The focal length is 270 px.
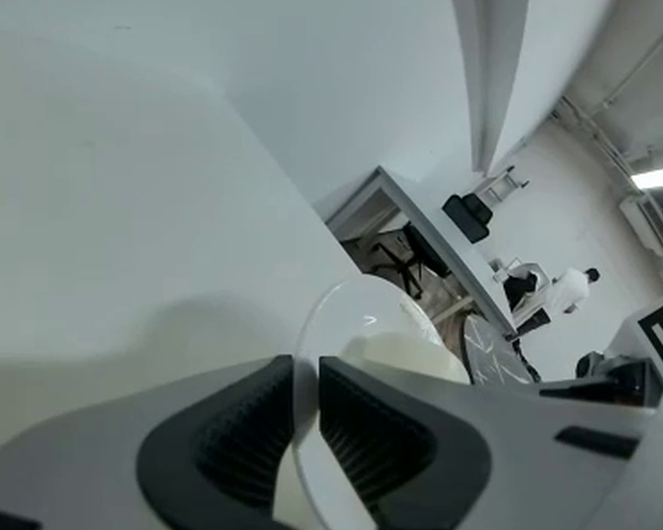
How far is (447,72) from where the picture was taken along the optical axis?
847 millimetres

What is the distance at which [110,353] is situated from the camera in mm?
115

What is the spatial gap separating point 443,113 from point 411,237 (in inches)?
44.87

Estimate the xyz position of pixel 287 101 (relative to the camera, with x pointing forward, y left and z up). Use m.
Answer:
(0.552, 0.098, 0.382)

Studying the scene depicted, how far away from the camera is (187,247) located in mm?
194

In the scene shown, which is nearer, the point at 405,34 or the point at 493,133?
the point at 405,34

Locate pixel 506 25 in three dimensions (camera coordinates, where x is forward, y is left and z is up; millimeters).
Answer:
(618, -618, 771)

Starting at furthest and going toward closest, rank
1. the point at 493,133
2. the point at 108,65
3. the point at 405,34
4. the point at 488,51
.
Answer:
1. the point at 493,133
2. the point at 488,51
3. the point at 405,34
4. the point at 108,65

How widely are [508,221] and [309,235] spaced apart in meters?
4.734

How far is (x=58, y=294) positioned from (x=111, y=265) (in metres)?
0.039

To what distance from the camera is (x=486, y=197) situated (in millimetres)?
4112

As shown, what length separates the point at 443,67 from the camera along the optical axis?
2.632ft

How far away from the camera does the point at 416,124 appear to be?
109.7 cm

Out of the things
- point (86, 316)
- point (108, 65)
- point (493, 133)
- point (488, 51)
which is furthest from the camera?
point (493, 133)

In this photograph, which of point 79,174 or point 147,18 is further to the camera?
point 147,18

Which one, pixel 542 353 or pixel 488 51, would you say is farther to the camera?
pixel 542 353

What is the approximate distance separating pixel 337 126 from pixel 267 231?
24.87 inches

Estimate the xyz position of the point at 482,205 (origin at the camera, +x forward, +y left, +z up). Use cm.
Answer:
(239.9, -146.2, 54.0)

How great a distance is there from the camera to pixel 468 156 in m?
2.458

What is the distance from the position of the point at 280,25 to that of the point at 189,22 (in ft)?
0.561

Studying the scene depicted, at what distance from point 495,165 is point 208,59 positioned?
447.4 cm

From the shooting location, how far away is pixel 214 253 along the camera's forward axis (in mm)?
213

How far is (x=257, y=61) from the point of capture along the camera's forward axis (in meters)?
0.411
